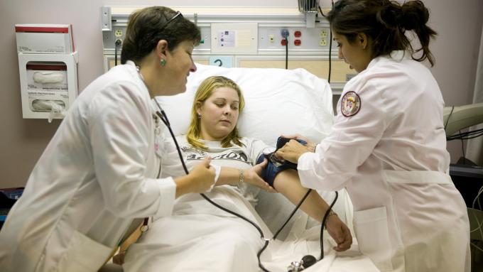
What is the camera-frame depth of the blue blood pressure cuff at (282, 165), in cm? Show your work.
Edges: (263, 180), (304, 140)
Real size across the line of sight ≈ 23.3 cm
Apparent size = √((304 − 263)² + (180 − 140)²) = 57 px
Focal length ≈ 450 px
Distance = focal length × real size / apparent size = 450 × 23.3 / 57 = 183.9 cm
